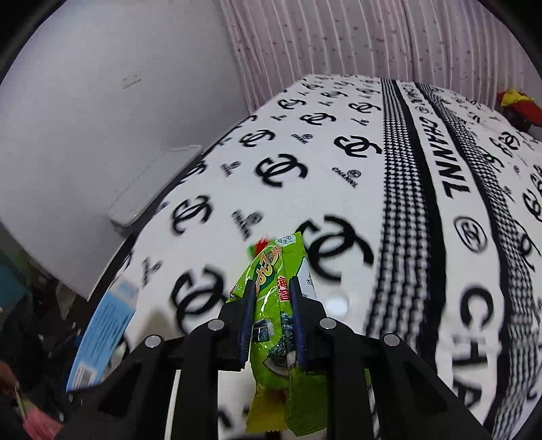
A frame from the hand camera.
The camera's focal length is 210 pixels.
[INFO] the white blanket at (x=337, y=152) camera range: 0.416 m
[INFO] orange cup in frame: No
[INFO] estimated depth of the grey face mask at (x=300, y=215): Not in view
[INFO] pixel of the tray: Not in the image
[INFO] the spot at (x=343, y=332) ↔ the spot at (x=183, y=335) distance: 0.238 m
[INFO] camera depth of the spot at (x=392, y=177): 0.332 m
